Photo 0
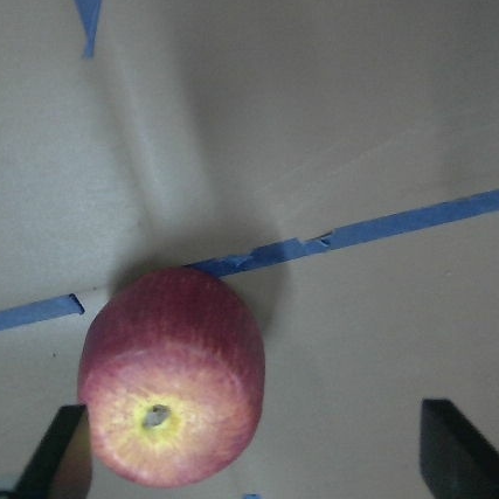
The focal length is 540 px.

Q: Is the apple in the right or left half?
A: Left
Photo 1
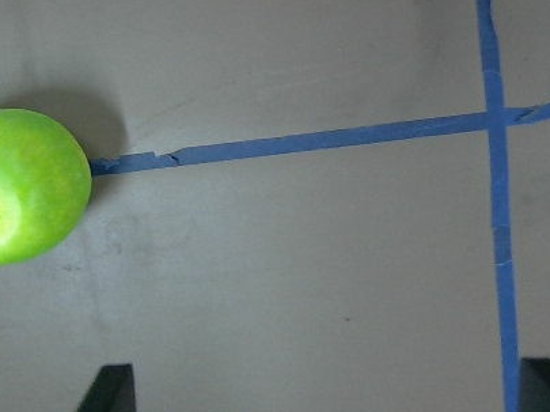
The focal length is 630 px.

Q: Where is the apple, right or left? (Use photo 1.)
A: Left
